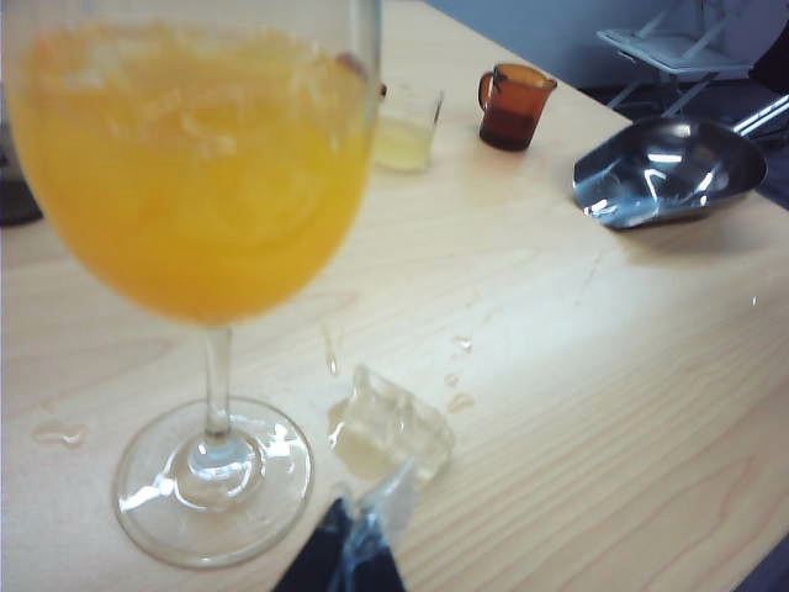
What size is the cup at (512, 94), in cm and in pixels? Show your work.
Actual span ~ 8.1 cm
Edges: (490, 143), (526, 66)
Apparent span = sqrt((526 - 490)**2 + (143 - 66)**2) = 85 px
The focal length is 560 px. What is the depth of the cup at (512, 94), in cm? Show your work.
Distance from the camera = focal length * actual span / apparent span = 560 * 8.1 / 85 = 53.4 cm
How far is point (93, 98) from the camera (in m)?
0.099
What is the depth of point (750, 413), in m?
0.318
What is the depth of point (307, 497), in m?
0.227
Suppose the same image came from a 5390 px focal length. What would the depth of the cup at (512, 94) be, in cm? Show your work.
Distance from the camera = focal length * actual span / apparent span = 5390 * 8.1 / 85 = 513.6 cm
